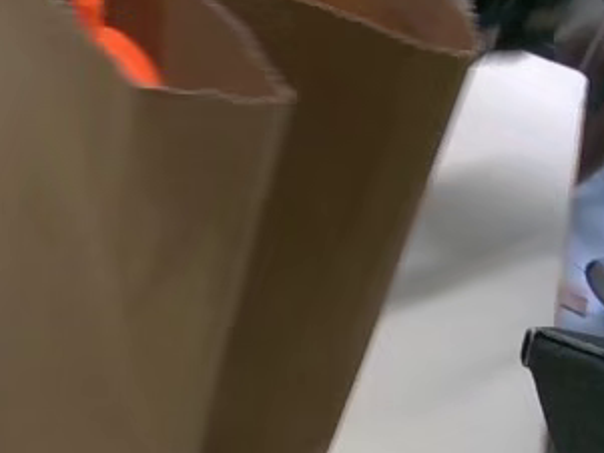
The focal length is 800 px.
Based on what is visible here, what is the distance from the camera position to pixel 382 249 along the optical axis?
155 mm

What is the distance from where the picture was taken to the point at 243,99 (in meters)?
0.108

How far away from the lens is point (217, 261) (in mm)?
115

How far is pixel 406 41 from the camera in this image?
0.441 feet

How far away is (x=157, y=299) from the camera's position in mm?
123

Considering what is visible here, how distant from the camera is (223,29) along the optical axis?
0.114 meters

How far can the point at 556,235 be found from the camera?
45.0 centimetres

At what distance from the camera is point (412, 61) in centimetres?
13.6
